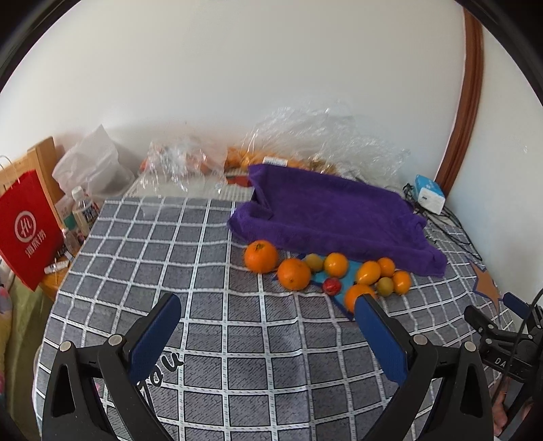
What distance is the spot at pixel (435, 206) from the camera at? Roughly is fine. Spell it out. Four hundred fifty-seven millimetres.
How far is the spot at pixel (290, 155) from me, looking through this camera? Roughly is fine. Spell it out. Four hundred seventy-four millimetres.
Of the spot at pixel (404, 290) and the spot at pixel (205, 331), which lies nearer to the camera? The spot at pixel (205, 331).
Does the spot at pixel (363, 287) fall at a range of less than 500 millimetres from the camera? Yes.
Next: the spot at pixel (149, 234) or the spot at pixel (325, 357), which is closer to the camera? The spot at pixel (325, 357).
